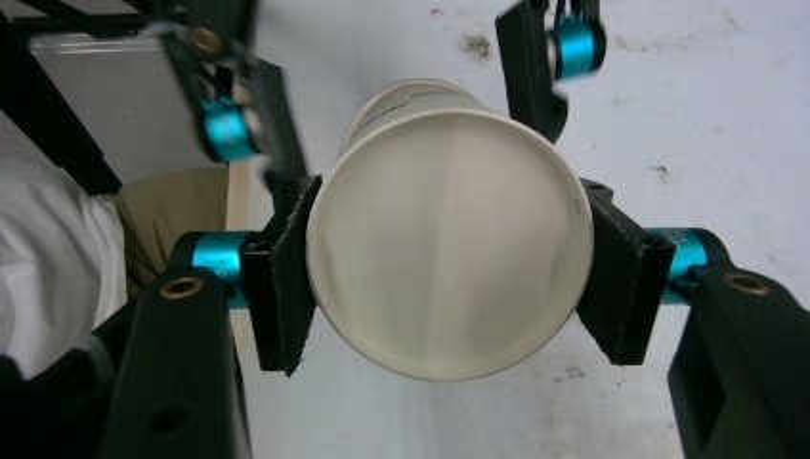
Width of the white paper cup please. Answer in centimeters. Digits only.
5.8

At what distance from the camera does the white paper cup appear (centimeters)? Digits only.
8.4

